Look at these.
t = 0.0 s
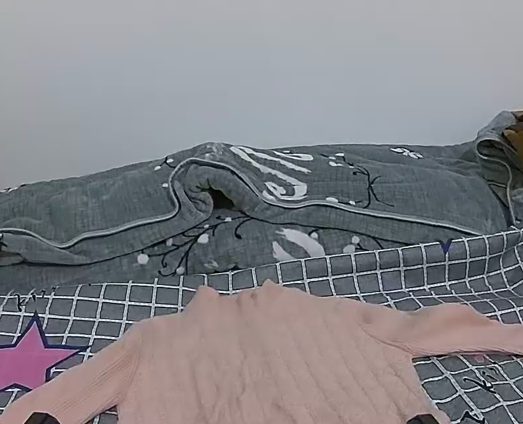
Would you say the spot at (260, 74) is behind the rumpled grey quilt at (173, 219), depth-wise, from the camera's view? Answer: Yes
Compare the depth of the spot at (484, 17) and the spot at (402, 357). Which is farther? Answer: The spot at (484, 17)
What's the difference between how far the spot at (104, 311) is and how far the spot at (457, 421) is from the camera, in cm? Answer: Approximately 22 centimeters
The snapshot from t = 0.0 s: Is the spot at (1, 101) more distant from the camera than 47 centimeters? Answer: Yes
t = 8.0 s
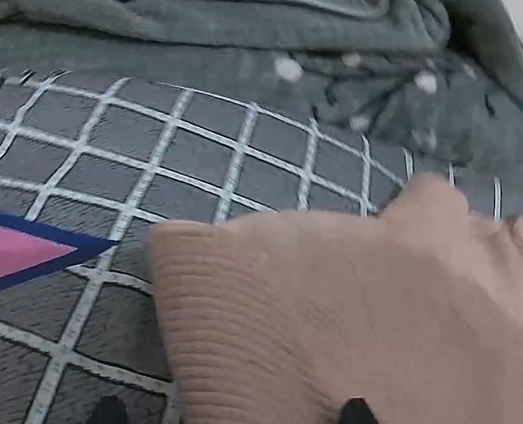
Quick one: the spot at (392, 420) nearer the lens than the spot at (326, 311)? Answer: Yes
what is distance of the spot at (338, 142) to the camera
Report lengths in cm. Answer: Approximately 28 centimeters
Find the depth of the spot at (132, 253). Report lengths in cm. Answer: Approximately 16 centimeters
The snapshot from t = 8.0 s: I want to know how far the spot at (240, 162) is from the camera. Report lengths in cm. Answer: Approximately 23 centimeters
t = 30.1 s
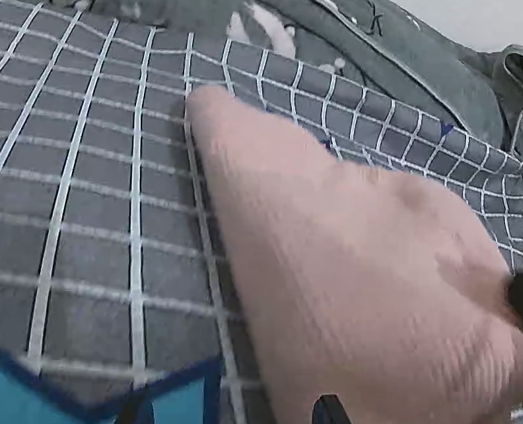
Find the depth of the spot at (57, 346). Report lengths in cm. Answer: Approximately 14 centimeters
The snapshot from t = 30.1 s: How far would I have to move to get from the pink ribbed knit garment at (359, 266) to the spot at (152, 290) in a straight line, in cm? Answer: Approximately 10 centimeters
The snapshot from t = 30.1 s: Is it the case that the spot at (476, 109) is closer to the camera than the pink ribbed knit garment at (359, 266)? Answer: No
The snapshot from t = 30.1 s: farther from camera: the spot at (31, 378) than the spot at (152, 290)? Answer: No
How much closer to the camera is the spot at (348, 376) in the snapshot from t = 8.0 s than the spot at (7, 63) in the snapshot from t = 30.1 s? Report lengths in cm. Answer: 15 centimeters
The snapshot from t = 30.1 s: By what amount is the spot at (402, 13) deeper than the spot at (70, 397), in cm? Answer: Approximately 57 centimeters
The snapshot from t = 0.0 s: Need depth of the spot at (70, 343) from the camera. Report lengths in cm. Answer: Approximately 52 centimeters
